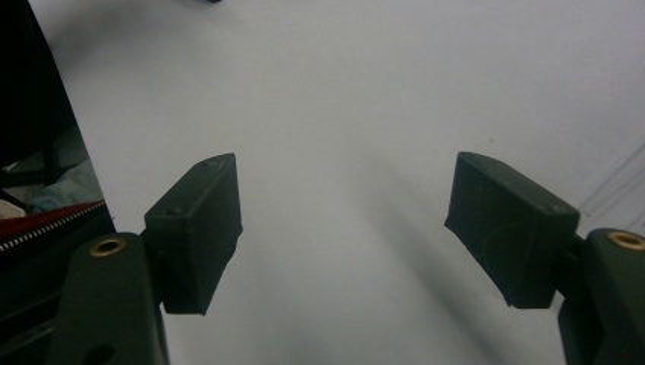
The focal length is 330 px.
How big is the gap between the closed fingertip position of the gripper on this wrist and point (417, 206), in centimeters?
5.4

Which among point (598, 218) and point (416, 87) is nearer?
point (598, 218)

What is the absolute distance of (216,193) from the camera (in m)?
0.09

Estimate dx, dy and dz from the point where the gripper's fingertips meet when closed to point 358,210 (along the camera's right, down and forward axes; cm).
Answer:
(0.9, 0.7, 4.9)

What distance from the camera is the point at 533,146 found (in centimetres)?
14.8

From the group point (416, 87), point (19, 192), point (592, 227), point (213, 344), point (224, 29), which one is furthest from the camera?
point (19, 192)

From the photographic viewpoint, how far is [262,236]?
0.17 meters

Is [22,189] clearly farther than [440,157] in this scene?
Yes

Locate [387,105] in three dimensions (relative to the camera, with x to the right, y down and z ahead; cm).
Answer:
(3.6, -4.2, 18.2)

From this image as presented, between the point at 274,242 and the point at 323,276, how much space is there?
0.03 meters

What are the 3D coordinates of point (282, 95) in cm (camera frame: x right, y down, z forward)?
(-2.5, -5.5, 21.0)

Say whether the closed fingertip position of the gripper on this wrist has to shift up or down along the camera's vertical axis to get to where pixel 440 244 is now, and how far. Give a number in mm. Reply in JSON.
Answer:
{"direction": "down", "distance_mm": 20}

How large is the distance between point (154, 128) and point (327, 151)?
136 mm

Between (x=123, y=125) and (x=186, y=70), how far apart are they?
6.2 cm

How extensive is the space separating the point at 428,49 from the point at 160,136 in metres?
0.18

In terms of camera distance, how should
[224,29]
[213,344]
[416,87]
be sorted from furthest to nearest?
[224,29], [416,87], [213,344]

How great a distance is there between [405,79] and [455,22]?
49mm

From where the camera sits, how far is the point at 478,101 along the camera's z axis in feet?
0.55

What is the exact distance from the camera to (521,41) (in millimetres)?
174

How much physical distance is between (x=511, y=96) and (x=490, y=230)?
106 mm

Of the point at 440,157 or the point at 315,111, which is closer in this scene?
the point at 440,157

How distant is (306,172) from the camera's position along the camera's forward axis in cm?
18.0

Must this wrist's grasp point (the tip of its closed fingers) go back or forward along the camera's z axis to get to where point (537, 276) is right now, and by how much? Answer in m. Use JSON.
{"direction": "back", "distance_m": 0.039}

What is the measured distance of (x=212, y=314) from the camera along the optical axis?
0.16 m

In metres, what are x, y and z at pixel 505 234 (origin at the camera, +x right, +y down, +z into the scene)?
(0.045, 0.013, 0.080)

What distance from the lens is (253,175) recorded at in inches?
7.49

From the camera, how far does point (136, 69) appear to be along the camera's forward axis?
0.902 feet
